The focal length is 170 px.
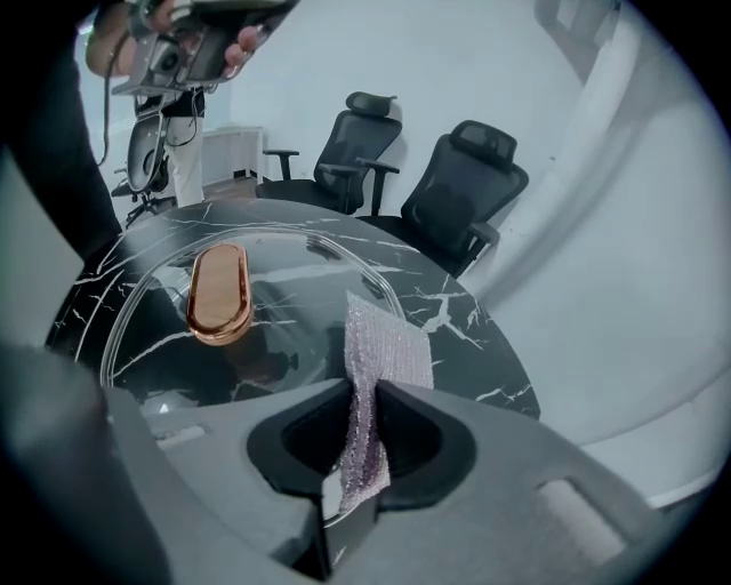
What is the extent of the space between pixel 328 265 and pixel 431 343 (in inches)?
6.23

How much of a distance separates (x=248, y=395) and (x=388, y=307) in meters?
0.164

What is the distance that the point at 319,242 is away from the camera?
0.245 meters

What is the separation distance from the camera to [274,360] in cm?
12.8

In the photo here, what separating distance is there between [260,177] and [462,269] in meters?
2.599

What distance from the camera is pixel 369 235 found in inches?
11.75

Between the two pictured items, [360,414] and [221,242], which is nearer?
[360,414]

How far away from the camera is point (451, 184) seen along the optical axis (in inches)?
30.34

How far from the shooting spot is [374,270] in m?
0.239

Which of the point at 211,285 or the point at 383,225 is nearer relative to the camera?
the point at 211,285

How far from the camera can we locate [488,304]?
0.762 metres

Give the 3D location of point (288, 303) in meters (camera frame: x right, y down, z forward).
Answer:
(-0.081, 0.010, 0.167)

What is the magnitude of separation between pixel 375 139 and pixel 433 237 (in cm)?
70.1

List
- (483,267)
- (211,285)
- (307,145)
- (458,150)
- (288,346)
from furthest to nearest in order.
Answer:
(307,145)
(458,150)
(483,267)
(288,346)
(211,285)

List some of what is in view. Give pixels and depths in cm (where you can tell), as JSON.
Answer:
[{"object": "cloth", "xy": [387, 349]}, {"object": "lid", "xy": [298, 287], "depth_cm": 18.3}]

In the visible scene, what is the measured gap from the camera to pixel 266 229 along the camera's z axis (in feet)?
0.763

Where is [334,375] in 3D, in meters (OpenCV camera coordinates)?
(-0.028, 0.069, 0.135)

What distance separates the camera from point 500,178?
0.607 metres
